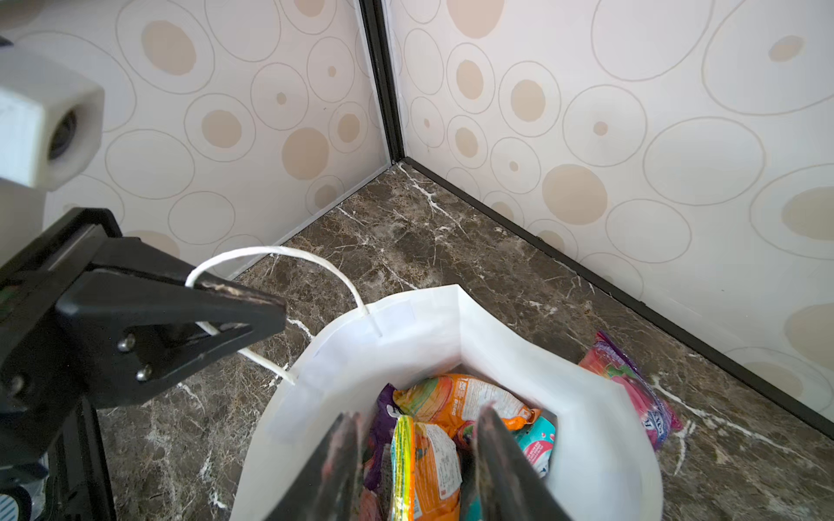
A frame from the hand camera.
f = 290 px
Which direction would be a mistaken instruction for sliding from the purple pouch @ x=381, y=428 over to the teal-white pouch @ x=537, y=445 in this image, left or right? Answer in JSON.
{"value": "left"}
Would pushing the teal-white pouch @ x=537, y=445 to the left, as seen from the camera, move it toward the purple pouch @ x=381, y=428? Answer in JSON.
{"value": "yes"}
